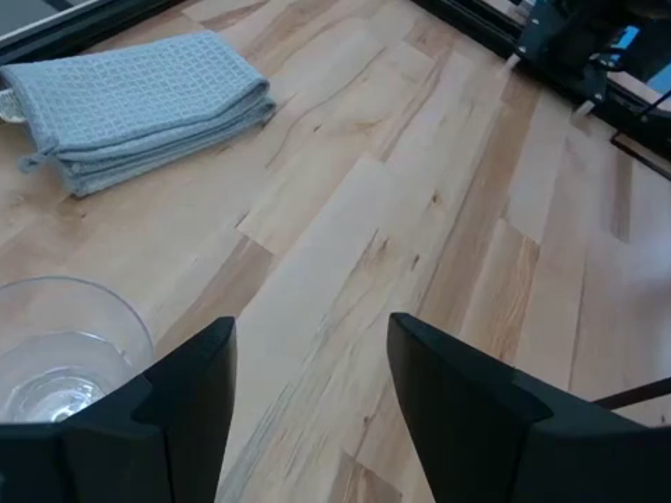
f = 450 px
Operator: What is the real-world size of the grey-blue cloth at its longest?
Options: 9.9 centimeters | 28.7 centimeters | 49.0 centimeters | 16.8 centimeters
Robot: 16.8 centimeters
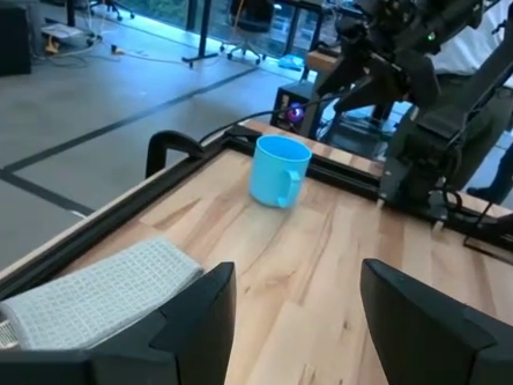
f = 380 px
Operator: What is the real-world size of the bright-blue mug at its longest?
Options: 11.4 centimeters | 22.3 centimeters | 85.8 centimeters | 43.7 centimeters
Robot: 11.4 centimeters
